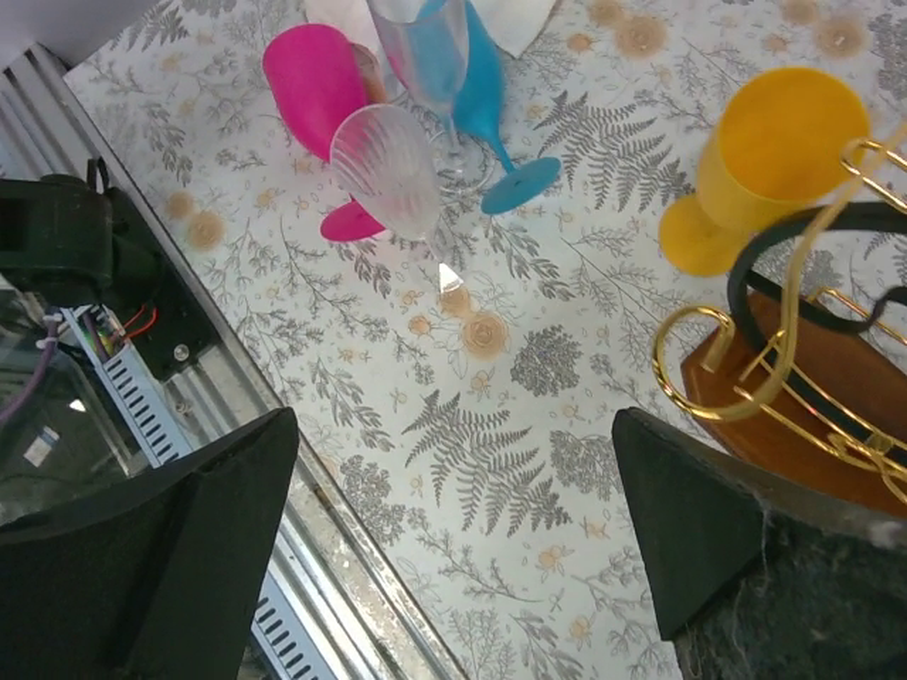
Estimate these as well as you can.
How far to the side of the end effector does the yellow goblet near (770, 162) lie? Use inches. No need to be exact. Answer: 8 inches to the right
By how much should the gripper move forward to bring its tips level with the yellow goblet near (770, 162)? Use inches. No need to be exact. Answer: 10 inches
